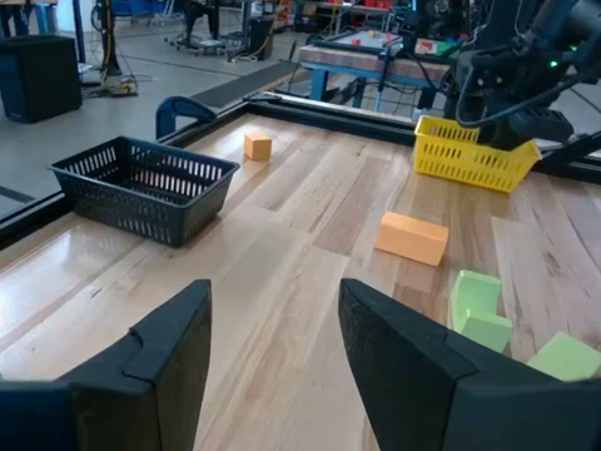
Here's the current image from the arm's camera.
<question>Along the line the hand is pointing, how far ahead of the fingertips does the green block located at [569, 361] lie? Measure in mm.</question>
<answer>The green block located at [569, 361]: 128 mm.</answer>
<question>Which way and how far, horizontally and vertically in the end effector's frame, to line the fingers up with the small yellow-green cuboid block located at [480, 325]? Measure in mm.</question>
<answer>It's 153 mm right and 103 mm down.</answer>
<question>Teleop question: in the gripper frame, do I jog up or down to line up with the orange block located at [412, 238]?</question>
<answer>It's down.</answer>
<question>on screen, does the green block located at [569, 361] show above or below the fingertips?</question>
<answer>In the image, the green block located at [569, 361] is below the fingertips.</answer>
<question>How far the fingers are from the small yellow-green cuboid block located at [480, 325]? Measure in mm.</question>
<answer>234 mm from the fingertips.</answer>
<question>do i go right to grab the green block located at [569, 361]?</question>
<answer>yep</answer>
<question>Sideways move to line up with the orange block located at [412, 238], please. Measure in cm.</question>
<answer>14.6 cm right, approximately.</answer>
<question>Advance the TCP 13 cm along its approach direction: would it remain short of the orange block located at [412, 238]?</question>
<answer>yep</answer>
